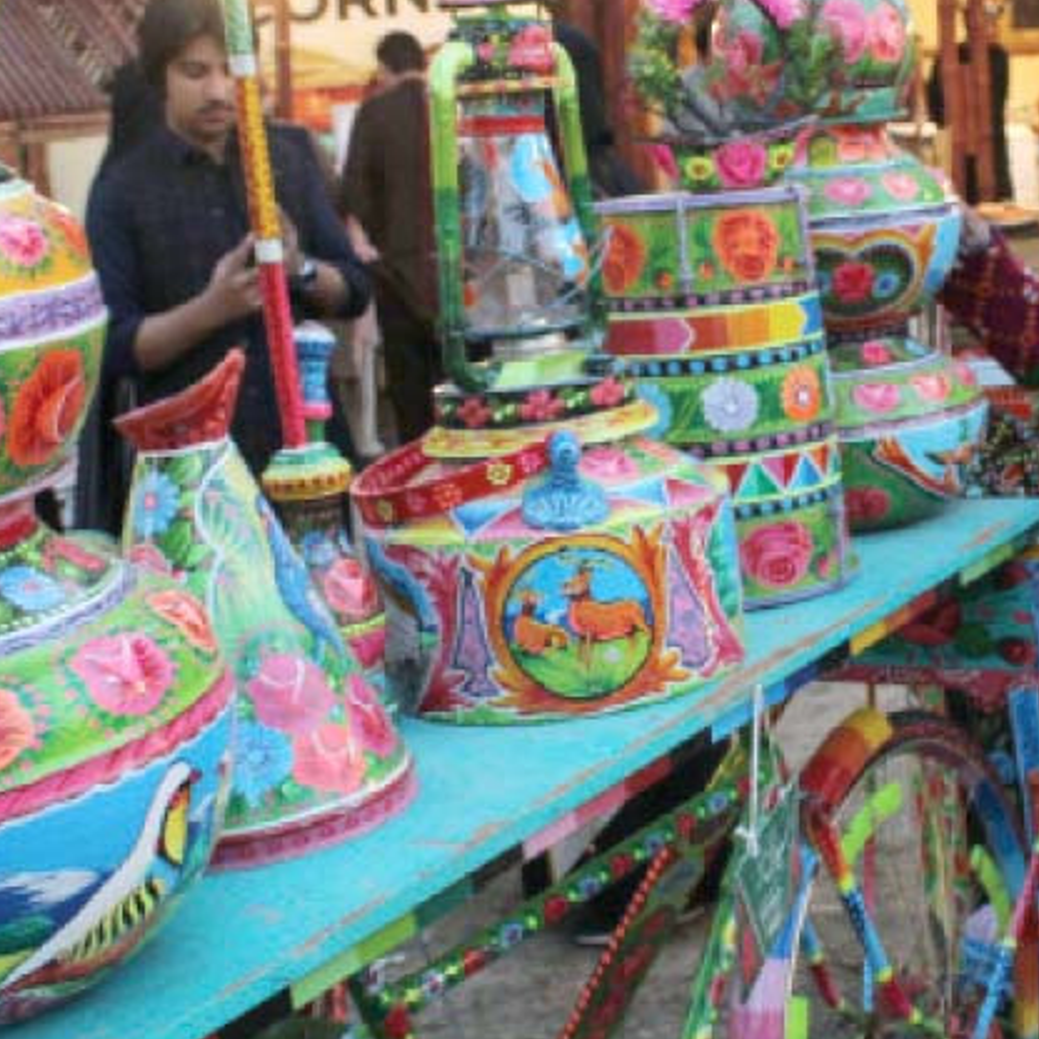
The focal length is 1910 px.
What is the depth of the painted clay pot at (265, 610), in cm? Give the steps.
Edges: (144, 407), (327, 845)
Actual size ≈ 35.4 cm
Size in pixels = √((327 − 144)² + (845 − 407)²) = 475 px
Depth = focal length × actual size / size in pixels = 1910 × 35.4 / 475 = 142.3 cm
